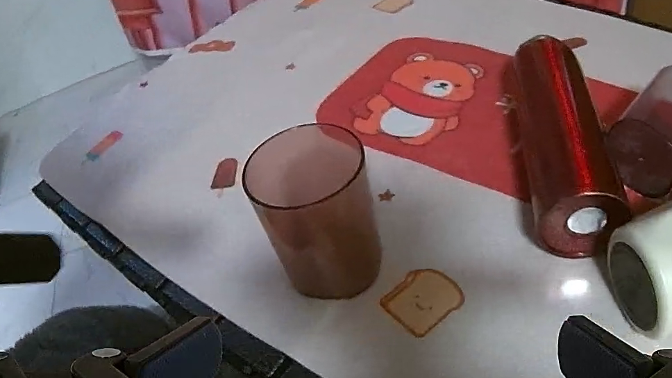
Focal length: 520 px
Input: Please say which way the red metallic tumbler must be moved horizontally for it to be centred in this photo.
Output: left
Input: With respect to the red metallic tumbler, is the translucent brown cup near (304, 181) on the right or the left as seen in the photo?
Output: left
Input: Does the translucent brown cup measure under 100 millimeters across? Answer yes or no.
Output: yes
